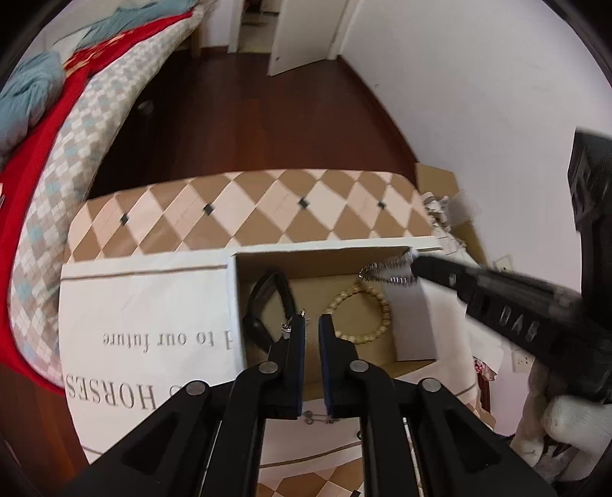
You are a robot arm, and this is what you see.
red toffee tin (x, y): no red toffee tin in this image
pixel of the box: column 268, row 258
